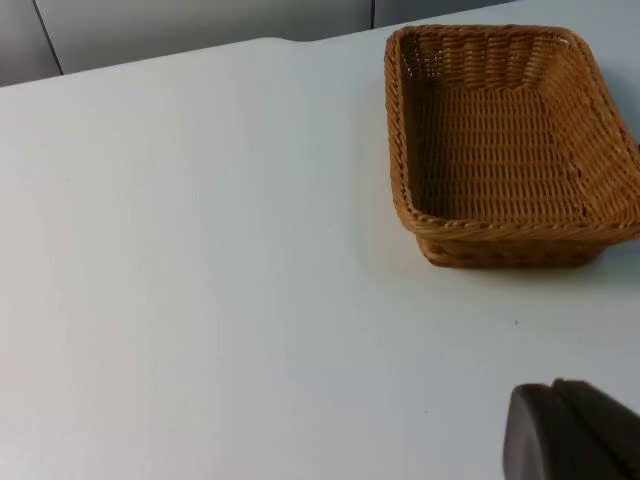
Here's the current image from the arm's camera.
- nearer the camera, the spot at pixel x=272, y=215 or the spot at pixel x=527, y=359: The spot at pixel x=527, y=359
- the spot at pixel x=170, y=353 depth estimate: 468mm
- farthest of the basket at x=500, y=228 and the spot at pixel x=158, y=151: The spot at pixel x=158, y=151
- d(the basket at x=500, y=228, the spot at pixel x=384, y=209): 135mm
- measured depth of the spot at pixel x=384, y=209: 564mm
